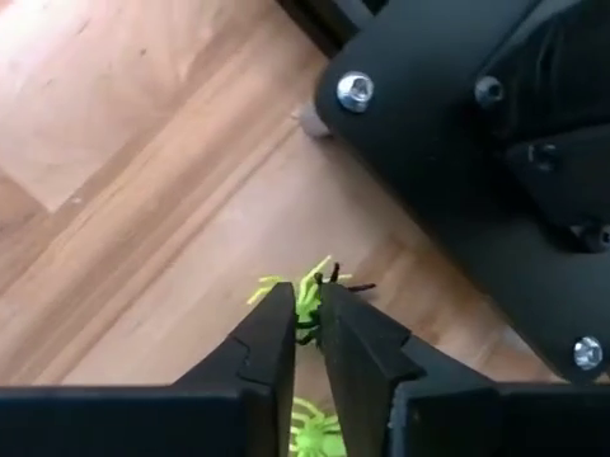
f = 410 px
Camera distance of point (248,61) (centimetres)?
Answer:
12.0cm
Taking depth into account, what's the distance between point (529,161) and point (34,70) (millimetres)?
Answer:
125mm
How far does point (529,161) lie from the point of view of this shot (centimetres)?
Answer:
10.1cm
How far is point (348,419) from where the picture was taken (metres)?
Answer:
0.084m
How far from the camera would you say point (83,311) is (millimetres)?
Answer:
106mm
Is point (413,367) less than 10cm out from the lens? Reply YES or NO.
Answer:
YES
